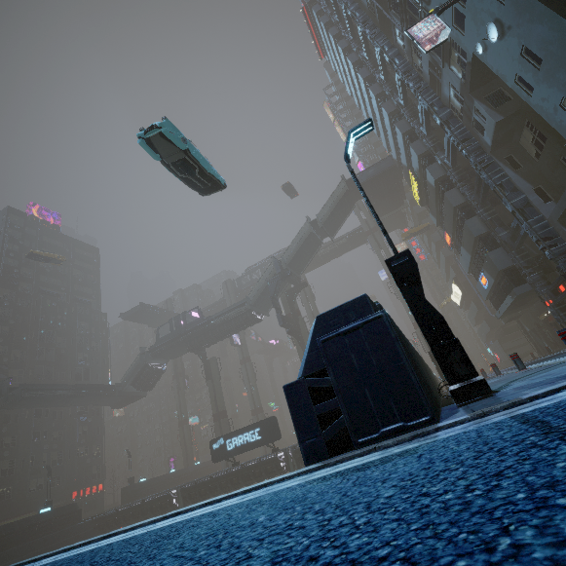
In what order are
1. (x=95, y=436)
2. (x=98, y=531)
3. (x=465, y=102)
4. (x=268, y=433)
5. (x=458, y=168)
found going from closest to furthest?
(x=465, y=102), (x=458, y=168), (x=268, y=433), (x=98, y=531), (x=95, y=436)

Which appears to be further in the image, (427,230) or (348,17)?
(427,230)

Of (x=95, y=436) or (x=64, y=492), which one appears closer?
(x=64, y=492)

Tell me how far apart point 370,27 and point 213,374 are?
151ft

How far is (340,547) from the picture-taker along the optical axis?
1.14m

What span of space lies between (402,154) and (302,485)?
34.4m

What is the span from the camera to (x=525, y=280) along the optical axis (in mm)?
20877

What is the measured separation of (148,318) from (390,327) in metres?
64.3

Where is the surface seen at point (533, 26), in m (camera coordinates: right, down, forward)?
(10.57, -10.80, 12.33)

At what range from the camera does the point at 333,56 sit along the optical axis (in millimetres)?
40723

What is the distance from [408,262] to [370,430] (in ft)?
11.4

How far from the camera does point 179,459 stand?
8109cm

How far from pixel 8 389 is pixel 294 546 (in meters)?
47.9

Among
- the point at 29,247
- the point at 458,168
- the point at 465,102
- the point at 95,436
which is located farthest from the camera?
the point at 29,247

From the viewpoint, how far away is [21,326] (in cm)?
5119

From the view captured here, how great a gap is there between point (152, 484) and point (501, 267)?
5206 cm

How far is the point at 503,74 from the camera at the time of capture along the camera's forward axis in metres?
15.6

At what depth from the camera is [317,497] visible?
7.08 ft

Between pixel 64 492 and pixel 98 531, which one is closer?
pixel 98 531

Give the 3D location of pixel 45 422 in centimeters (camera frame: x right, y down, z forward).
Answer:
(-3411, 1995, 4707)

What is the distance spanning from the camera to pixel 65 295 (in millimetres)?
60072

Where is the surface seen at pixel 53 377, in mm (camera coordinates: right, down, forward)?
(-35676, 14594, 50592)

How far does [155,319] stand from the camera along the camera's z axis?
208ft
